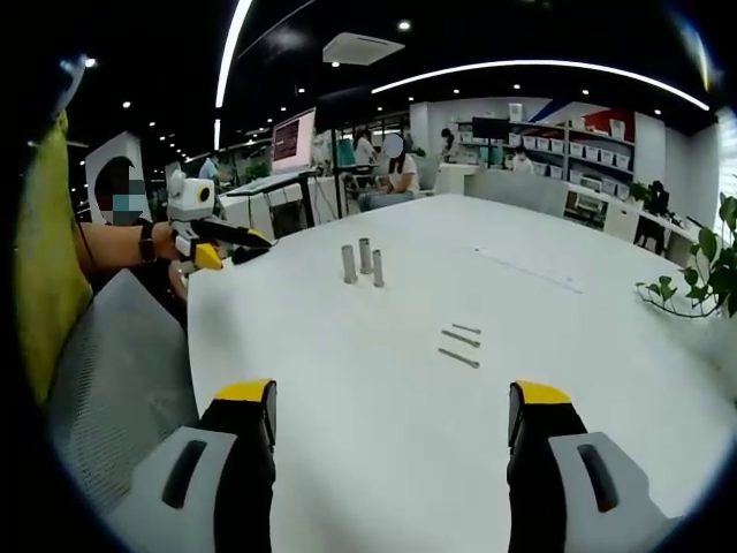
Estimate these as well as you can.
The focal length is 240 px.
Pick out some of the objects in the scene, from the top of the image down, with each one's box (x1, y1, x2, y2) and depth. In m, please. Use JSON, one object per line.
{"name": "white storage bin", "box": [509, 103, 523, 122], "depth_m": 3.780}
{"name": "computer monitor", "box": [272, 108, 316, 175], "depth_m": 0.805}
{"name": "white storage bin", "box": [550, 138, 564, 154], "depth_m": 3.389}
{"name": "gray metal cylinder", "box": [359, 237, 372, 274], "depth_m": 0.429}
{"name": "gray metal cylinder", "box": [342, 245, 357, 283], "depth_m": 0.420}
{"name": "gray metal cylinder", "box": [373, 249, 385, 287], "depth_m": 0.408}

